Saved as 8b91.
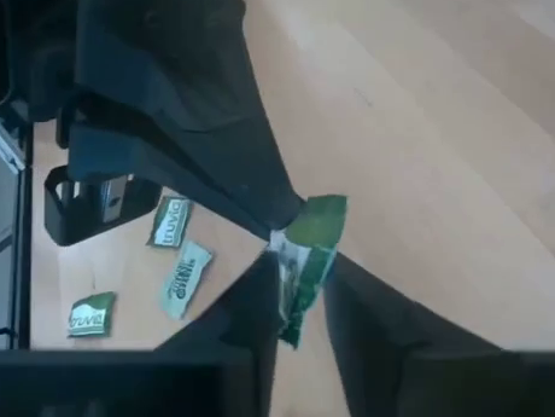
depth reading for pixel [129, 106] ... 0.122 m
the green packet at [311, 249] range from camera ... 0.095 m
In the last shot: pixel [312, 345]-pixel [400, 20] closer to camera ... Pixel [312, 345]
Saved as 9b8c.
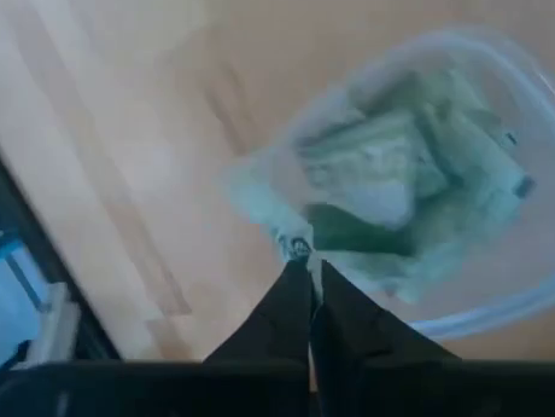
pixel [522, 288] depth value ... 0.162 m
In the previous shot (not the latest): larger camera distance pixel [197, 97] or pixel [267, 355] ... Pixel [197, 97]
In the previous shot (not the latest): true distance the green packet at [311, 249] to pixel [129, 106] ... 0.074 m
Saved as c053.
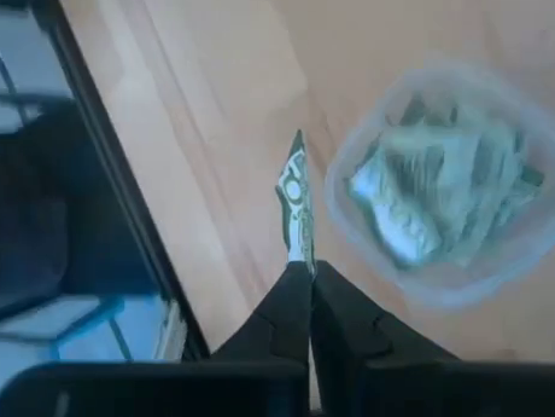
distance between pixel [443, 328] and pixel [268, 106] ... 0.167 m
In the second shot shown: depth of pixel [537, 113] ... 0.136 m
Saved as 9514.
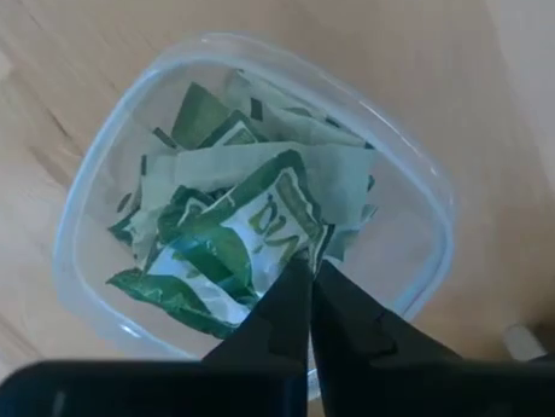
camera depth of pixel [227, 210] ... 0.110 m
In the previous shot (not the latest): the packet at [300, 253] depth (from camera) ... 0.101 m
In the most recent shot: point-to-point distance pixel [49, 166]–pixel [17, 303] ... 0.077 m
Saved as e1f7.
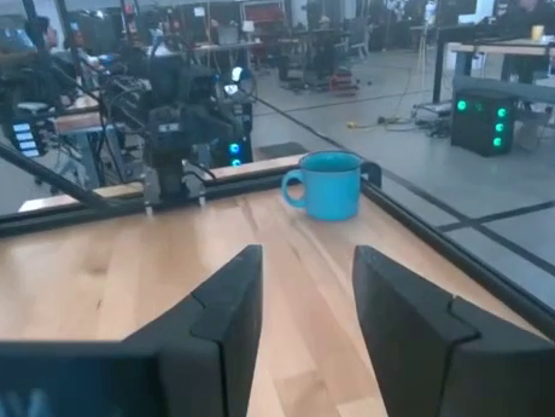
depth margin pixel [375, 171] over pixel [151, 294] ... 0.301 m
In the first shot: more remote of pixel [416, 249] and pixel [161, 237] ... Pixel [161, 237]
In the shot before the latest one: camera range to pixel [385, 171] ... 0.135 m
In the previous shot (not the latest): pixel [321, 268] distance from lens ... 0.090 m
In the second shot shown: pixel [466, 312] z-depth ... 0.177 m
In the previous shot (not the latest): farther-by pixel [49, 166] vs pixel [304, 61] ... 0.024 m
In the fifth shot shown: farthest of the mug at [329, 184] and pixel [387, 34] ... Pixel [387, 34]
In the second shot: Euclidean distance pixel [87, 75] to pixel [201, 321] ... 0.157 m
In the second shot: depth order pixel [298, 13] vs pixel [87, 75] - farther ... Pixel [87, 75]
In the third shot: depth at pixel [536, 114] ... 0.174 m
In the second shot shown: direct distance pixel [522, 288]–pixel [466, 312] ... 0.026 m
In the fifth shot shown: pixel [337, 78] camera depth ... 5.138 m
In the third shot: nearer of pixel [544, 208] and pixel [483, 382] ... Pixel [483, 382]
